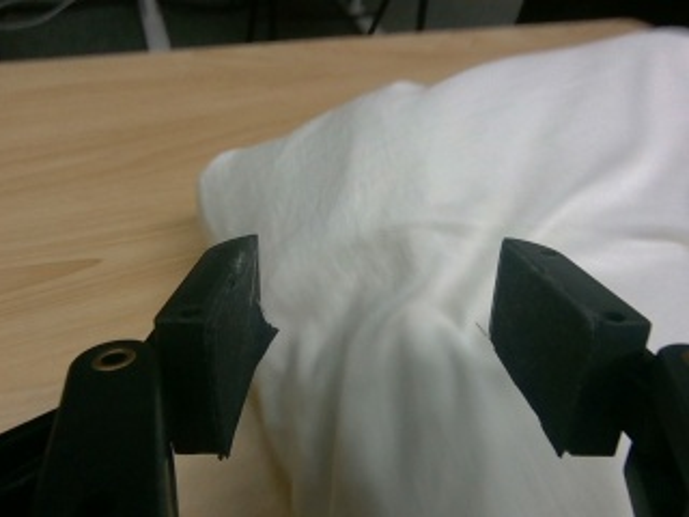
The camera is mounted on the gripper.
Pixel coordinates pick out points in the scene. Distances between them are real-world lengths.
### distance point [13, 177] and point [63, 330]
4.5 inches.

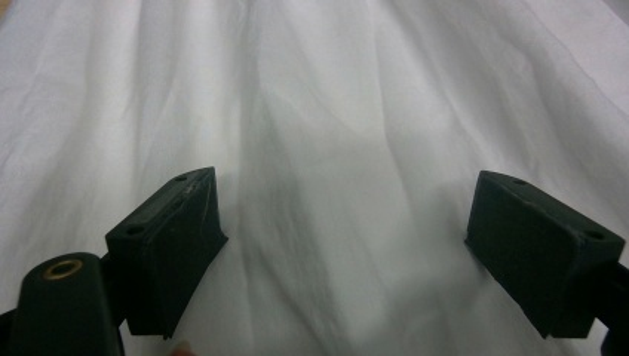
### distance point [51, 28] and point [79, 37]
0.6 inches.

